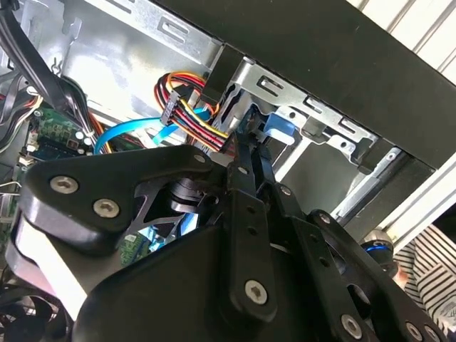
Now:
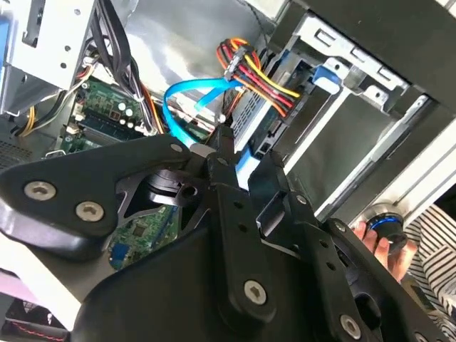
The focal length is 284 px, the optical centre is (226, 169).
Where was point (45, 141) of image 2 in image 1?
[2, 170]
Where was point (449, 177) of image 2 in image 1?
[443, 201]
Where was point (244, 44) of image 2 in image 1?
[181, 86]
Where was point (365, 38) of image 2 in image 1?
[318, 87]
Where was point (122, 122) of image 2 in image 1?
[81, 151]
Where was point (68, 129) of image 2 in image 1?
[21, 160]
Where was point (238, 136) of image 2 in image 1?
hidden
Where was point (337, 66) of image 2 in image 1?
[292, 114]
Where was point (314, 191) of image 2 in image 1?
hidden
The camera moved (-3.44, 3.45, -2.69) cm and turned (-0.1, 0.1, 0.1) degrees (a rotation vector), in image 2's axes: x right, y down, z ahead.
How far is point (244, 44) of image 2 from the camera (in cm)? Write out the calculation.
Same point in image 1: (181, 86)
Lens distortion: small
Corrected for the turn = (181, 86) rotated by (0.1, -0.1, -0.1) degrees = (180, 86)
Parallax in x = 180 - 244 = -64 px
Pixels from centre = 180 - 226 = -46 px
Depth = (focal length * move right - pixels from centre * move ahead) / parallax = (284 * (-3.44) - (-46) * (-2.69)) / (-64) = (-976.96 - 123.74) / (-64) = -1100.7 / (-64) = 17.2 cm
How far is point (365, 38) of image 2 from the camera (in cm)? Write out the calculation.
Same point in image 1: (318, 87)
Lens distortion: small
Corrected for the turn = (318, 87) rotated by (0.1, -0.1, -0.1) degrees = (317, 86)
Parallax in x = 317 - 365 = -48 px
Pixels from centre = 317 - 226 = 91 px
Depth = (focal length * move right - pixels from centre * move ahead) / parallax = (284 * (-3.44) - 91 * (-2.69)) / (-48) = (-976.96 - (-244.79)) / (-48) = -732.17 / (-48) = 15.3 cm
